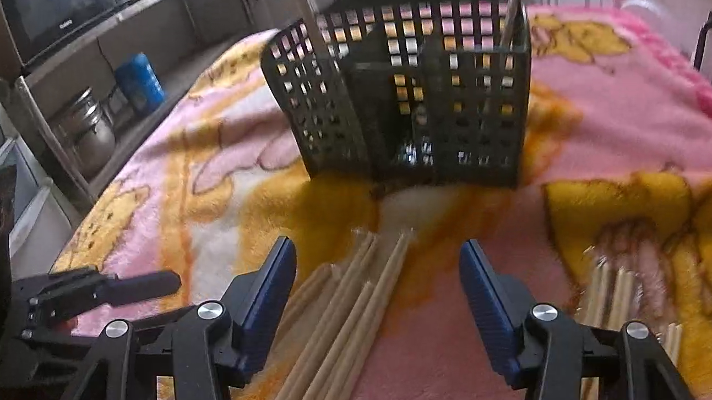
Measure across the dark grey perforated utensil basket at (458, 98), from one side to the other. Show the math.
True size ≈ 13.3 cm
Opposite edges: (392, 180), (397, 5)
Apparent size = √((397 - 392)² + (180 - 5)²) = 175 px
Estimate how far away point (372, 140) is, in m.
0.240
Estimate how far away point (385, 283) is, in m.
0.187
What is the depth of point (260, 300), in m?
0.084
